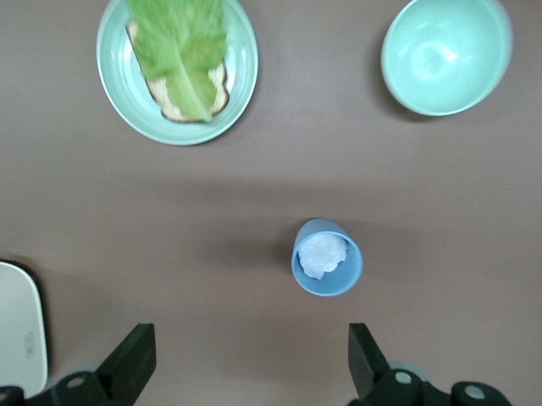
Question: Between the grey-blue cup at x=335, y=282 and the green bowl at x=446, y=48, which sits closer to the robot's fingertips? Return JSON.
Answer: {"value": "grey-blue cup"}

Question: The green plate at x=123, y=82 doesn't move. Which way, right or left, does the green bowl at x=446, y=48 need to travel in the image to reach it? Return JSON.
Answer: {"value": "left"}

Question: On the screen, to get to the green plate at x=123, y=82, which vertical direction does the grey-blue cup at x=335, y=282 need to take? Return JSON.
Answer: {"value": "up"}

